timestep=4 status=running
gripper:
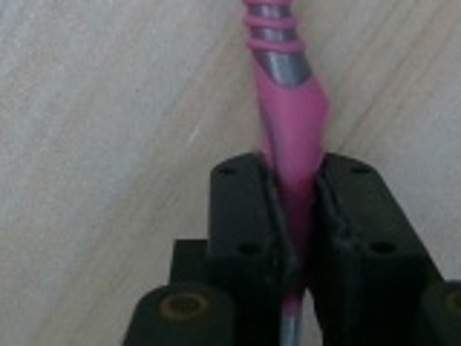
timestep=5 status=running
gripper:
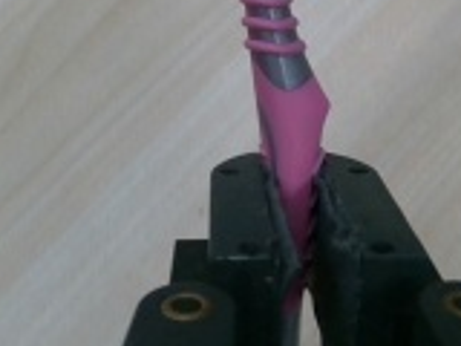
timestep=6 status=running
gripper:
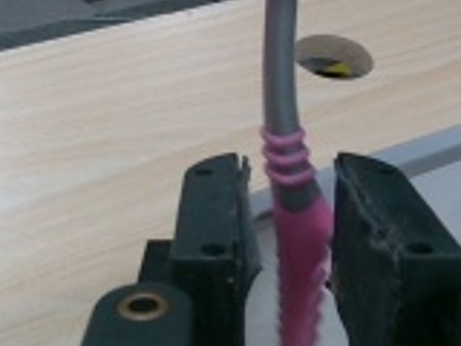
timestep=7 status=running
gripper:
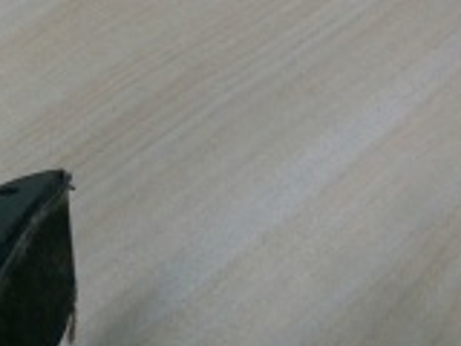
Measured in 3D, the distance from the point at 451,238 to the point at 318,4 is 68 mm.
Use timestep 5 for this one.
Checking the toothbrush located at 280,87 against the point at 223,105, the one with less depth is the toothbrush located at 280,87.
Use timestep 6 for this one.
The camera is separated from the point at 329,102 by 349 mm.
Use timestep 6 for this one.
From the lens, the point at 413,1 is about 449 mm away.
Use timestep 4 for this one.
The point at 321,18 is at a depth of 106 mm.
